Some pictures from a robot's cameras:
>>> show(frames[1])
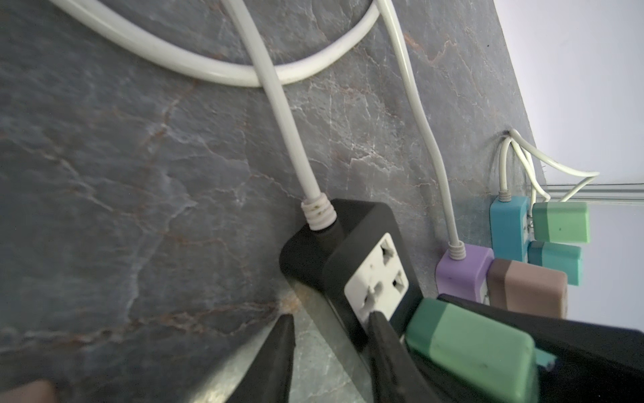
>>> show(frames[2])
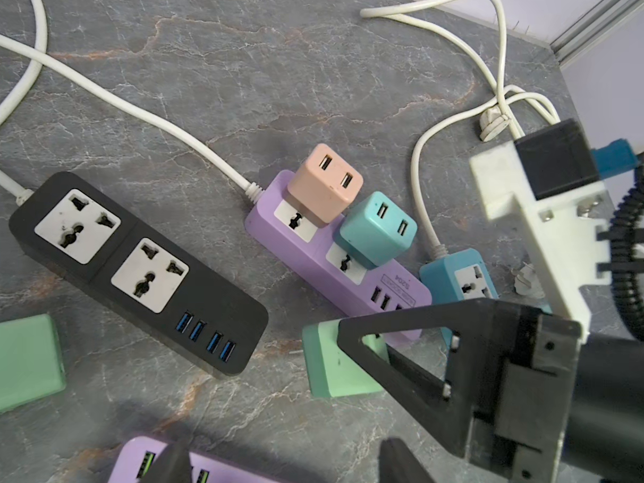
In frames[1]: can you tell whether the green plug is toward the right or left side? right
